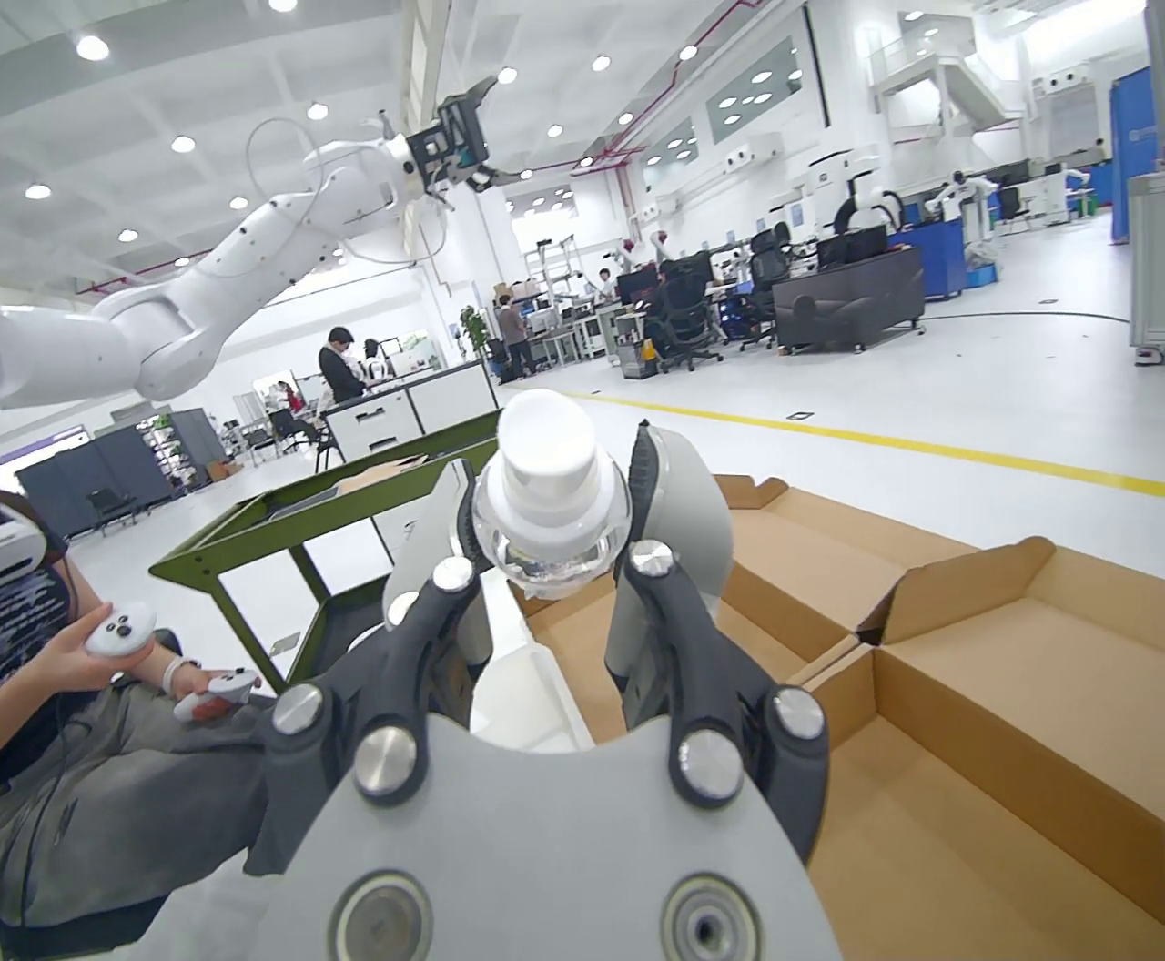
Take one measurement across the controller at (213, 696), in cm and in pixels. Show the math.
Actual size ≈ 12.9 cm
Edges: (173, 713), (256, 679)
Apparent size = √((256 - 173)² + (713 - 679)²) = 90 px
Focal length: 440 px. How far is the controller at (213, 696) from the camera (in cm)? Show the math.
Distance = focal length × actual size / apparent size = 440 × 12.9 / 90 = 63.1 cm
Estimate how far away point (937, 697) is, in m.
0.268
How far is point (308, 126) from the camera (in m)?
4.642
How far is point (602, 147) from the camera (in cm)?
666.4
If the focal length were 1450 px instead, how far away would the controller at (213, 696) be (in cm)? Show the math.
Distance = focal length × actual size / apparent size = 1450 × 12.9 / 90 = 207.8 cm
